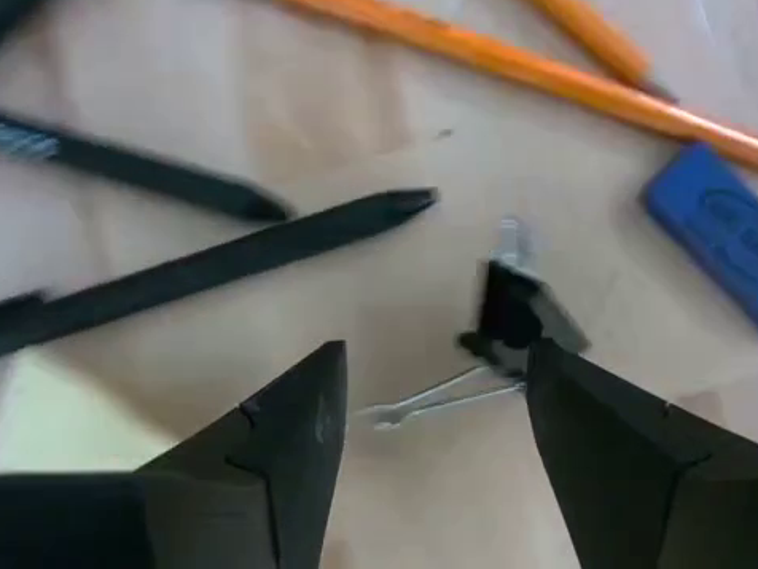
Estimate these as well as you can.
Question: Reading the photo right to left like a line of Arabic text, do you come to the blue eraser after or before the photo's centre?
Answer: before

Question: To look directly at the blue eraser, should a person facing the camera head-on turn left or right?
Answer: left

